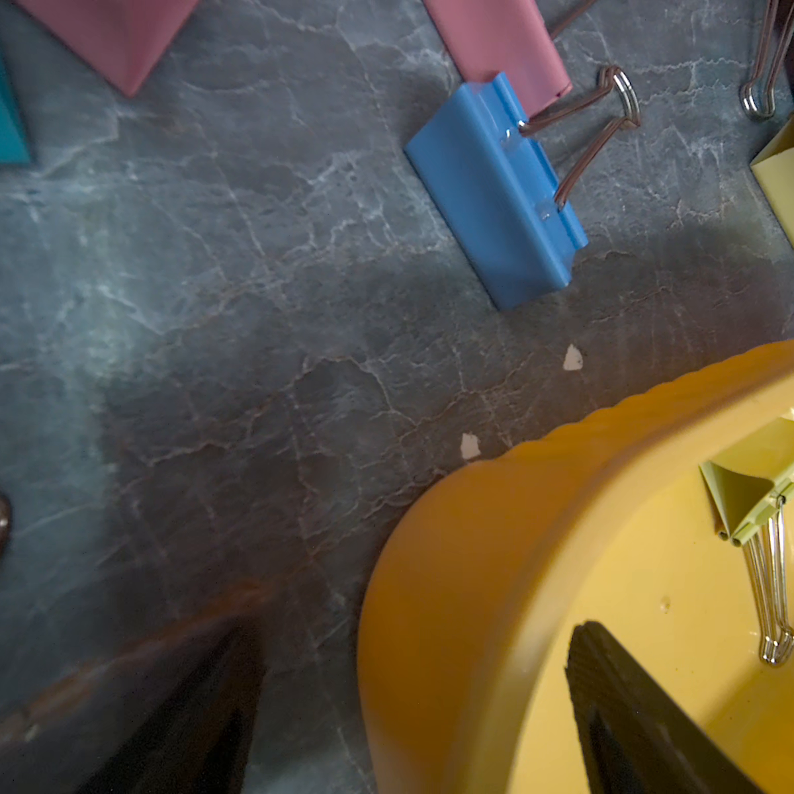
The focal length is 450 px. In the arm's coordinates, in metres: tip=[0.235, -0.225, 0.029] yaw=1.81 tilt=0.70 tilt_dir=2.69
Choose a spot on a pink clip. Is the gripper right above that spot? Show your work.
Pink clip: at (497, 37)
Going straight down, the gripper lands at: (378, 609)
Gap right in the image ≈ 0.030 m
Gap up in the image ≈ 0.143 m
Image right, in the arm's axes = (cos(yaw), sin(yaw)) = (cos(1.81), sin(1.81)) = (-0.237, 0.972)
Image up, in the arm's axes = (-sin(yaw), cos(yaw)) = (-0.972, -0.237)
Move = gap right × image right + gap up × image up = 0.030 × (-0.237, 0.972) + 0.143 × (-0.972, -0.237) = (-0.146, -0.005) m
New position = tip + move = (0.235, -0.225) + (-0.146, -0.005) = (0.089, -0.230) m
Distance to move = √((-0.146)² + (-0.005)²) = 0.146 m
Lined up (within 0.02 m)? 0.146 ≥ 0.02, so no
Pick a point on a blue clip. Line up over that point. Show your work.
Blue clip: at (488, 175)
Going straight down, the gripper lands at: (378, 609)
Gap right in the image ≈ 0.019 m
Gap up in the image ≈ 0.100 m
Image right, in the arm's axes = (cos(yaw), sin(yaw)) = (cos(1.81), sin(1.81)) = (-0.237, 0.972)
Image up, in the arm's axes = (-sin(yaw), cos(yaw)) = (-0.972, -0.237)
Move = gap right × image right + gap up × image up = 0.019 × (-0.237, 0.972) + 0.100 × (-0.972, -0.237) = (-0.102, -0.005) m
New position = tip + move = (0.235, -0.225) + (-0.102, -0.005) = (0.133, -0.230) m
Distance to move = √((-0.102)² + (-0.005)²) = 0.102 m
Lined up before moving (within 0.02 m)? 0.102 ≥ 0.02, so no
